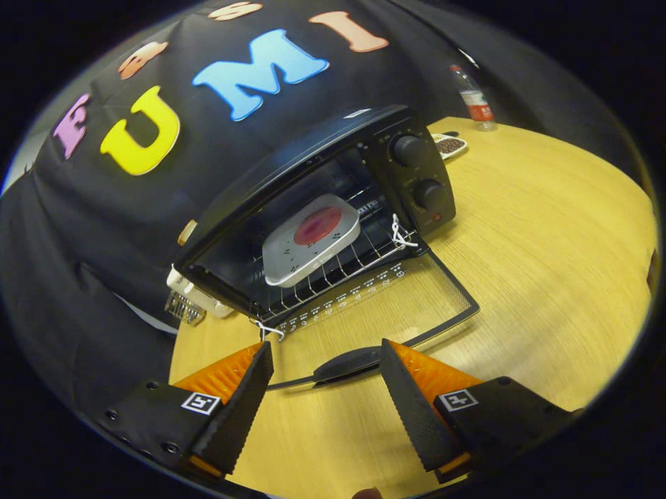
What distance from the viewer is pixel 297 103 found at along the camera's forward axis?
0.52 metres

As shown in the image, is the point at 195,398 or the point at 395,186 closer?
the point at 195,398

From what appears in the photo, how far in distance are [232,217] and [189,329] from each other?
0.48 meters

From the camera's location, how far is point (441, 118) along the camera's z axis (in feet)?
1.97

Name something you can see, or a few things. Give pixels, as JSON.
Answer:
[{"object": "toaster oven", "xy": [324, 208]}, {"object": "table", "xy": [538, 242]}]

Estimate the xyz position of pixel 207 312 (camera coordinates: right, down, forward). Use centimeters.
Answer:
(-30.4, 17.4, 47.3)

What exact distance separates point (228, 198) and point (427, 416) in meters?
0.31

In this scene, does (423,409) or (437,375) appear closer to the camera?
(423,409)

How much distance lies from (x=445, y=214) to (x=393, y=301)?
0.14 meters

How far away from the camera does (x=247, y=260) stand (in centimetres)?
34.2

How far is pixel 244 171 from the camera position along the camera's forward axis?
0.60m

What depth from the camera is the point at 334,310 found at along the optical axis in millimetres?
293

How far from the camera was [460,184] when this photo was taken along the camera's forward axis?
326mm

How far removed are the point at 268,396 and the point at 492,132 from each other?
2.426 feet

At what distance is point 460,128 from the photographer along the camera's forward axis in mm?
452

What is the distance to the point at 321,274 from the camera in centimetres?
28.7

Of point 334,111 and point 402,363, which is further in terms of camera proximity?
point 334,111

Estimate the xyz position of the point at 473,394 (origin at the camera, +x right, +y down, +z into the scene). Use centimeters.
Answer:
(5.7, 6.6, 5.9)
